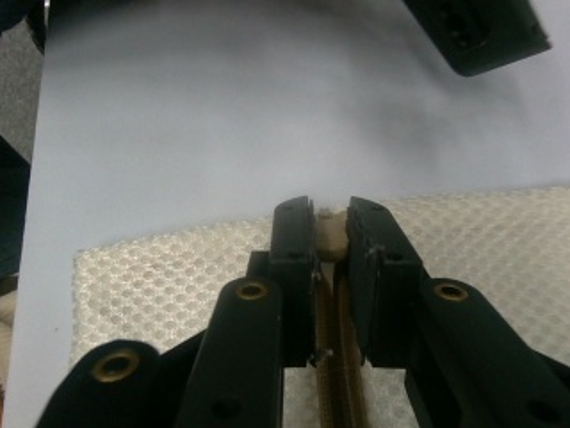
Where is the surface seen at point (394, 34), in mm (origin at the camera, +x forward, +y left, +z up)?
(156, -45, 73)

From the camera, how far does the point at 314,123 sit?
0.14 meters

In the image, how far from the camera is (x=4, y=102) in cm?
92.7

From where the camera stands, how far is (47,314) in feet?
0.42

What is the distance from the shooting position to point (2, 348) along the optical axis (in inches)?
7.18

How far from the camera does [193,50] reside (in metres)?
0.16

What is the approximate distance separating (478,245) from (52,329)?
14.0cm

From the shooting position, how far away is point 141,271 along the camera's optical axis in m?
0.13

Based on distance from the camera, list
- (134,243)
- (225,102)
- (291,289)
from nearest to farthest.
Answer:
1. (291,289)
2. (134,243)
3. (225,102)

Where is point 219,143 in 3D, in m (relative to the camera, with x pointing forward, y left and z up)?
(0.144, 0.024, 0.026)

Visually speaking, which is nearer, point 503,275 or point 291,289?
point 291,289

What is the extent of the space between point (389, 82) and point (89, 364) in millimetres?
137

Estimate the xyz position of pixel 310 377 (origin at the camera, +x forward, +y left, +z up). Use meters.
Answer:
(0.100, -0.007, -0.042)

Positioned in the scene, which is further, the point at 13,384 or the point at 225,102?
the point at 225,102

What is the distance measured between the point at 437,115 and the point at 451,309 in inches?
4.01

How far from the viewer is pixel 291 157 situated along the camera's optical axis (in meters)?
0.14

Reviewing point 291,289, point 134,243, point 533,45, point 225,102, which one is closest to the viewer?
point 291,289

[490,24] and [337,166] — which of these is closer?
[490,24]

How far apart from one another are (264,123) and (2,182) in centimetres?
27.8

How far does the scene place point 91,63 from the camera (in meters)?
0.16

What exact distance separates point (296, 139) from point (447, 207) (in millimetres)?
58

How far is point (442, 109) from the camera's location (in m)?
0.14

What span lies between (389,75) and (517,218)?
0.230 ft
